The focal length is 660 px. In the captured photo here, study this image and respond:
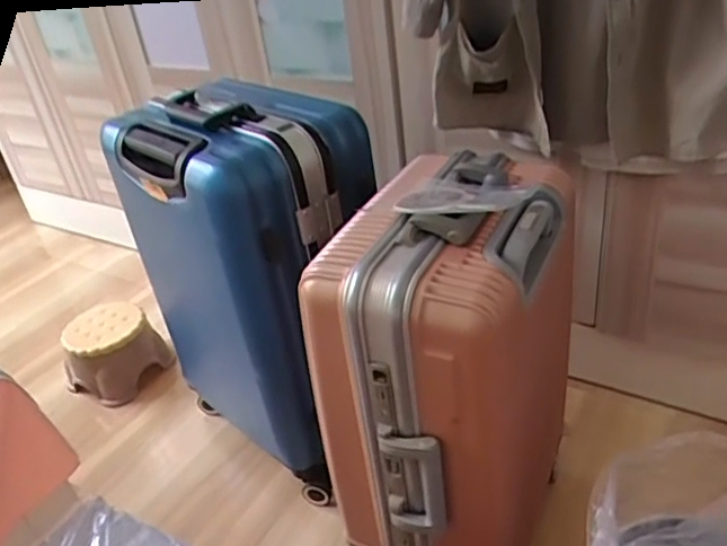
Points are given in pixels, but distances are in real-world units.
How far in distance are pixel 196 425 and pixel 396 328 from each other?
0.992 meters

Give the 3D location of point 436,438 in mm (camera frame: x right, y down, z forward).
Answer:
(86, 194, 772)

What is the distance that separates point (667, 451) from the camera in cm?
76.2

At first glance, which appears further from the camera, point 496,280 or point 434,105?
point 434,105

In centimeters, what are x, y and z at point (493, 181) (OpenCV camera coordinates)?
(16.7, -11.8, 84.6)

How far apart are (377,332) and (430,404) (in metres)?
0.110

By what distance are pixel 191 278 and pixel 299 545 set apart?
55.8 cm

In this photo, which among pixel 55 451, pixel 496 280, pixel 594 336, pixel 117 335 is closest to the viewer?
pixel 496 280

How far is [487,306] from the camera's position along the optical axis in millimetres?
671

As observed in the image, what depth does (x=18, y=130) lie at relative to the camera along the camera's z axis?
244.2 cm

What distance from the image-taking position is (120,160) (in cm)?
111.5

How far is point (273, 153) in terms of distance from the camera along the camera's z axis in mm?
930

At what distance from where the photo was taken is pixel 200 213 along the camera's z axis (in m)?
0.961

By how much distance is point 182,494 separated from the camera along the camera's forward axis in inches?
62.14

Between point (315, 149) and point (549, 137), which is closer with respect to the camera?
point (315, 149)

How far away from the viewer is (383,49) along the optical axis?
1319 millimetres

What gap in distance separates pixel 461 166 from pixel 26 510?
772mm

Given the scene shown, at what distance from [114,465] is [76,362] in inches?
10.42

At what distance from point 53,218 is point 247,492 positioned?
1717mm

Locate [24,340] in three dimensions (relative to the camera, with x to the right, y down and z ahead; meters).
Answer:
(-1.018, 0.201, 1.970)

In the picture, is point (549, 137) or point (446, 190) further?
point (549, 137)

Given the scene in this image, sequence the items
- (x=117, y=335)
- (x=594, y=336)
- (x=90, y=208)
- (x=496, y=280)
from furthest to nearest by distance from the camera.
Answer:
(x=90, y=208), (x=117, y=335), (x=594, y=336), (x=496, y=280)

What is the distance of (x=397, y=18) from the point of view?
47.90 inches
